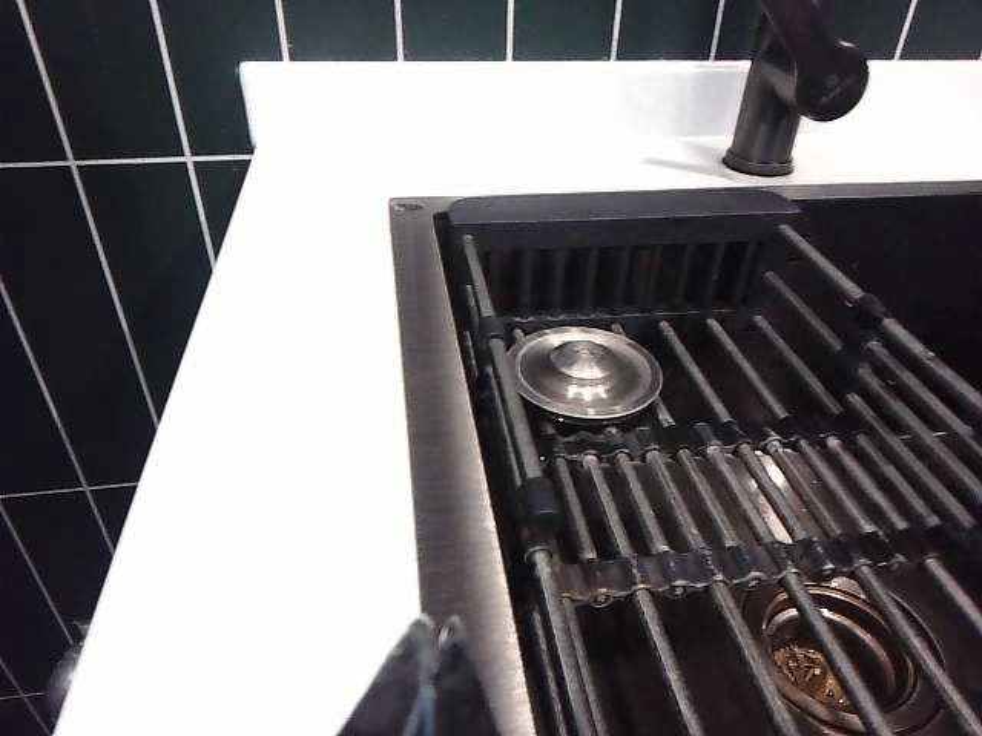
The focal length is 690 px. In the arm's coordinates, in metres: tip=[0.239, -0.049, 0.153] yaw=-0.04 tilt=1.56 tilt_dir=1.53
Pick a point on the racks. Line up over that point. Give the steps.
Racks: at (723, 522)
Going straight down, the gripper lands: below the image
Error right in the image ≈ 0.103 m
Error up in the image ≈ 0.169 m
Image right, in the arm's axes = (cos(yaw), sin(yaw)) = (cos(-0.04), sin(-0.04)) = (0.999, -0.040)
Image up, in the arm's axes = (-sin(yaw), cos(yaw)) = (0.040, 0.999)
Move = error right · image right + error up · image up = 0.103 · (0.999, -0.040) + 0.169 · (0.040, 0.999) = (0.110, 0.165) m
New position = tip + move = (0.239, -0.049) + (0.110, 0.165) = (0.349, 0.116) m
Length of the move = √(0.110² + 0.165²) = 0.198 m
Lined up before the move (within 0.02 m)? 0.198 ≥ 0.02, so no
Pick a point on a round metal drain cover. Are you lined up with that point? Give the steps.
Round metal drain cover: at (585, 374)
Going straight down, the gripper lands: below the image
Error right in the image ≈ 0.050 m
Error up in the image ≈ 0.254 m
Image right, in the arm's axes = (cos(yaw), sin(yaw)) = (cos(-0.04), sin(-0.04)) = (0.999, -0.040)
Image up, in the arm's axes = (-sin(yaw), cos(yaw)) = (0.040, 0.999)
Move = error right · image right + error up · image up = 0.050 · (0.999, -0.040) + 0.254 · (0.040, 0.999) = (0.060, 0.252) m
New position = tip + move = (0.239, -0.049) + (0.060, 0.252) = (0.299, 0.203) m
Length of the move = √(0.060² + 0.252²) = 0.259 m
Lined up (within 0.02 m)? 0.259 ≥ 0.02, so no
